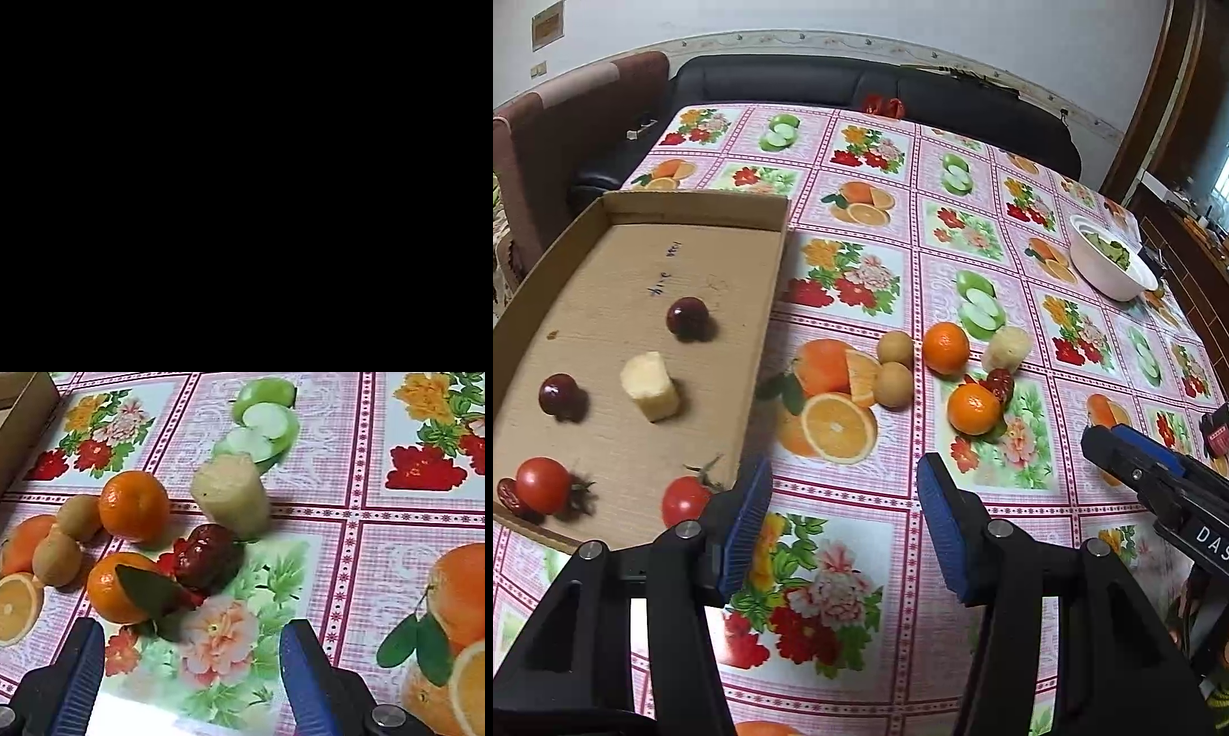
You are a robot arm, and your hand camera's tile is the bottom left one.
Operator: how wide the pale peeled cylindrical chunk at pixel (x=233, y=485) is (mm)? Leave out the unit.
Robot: 30
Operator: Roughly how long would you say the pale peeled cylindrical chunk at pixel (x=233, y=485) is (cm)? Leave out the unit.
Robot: 4.3
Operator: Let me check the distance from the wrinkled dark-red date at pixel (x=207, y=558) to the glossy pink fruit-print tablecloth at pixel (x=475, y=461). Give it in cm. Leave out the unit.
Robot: 14.1
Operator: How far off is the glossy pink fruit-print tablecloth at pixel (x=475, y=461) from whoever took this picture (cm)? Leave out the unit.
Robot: 19.5
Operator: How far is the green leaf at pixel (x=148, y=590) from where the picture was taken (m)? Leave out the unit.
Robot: 0.189
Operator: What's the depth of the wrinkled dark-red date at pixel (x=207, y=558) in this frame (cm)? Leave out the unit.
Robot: 20.1
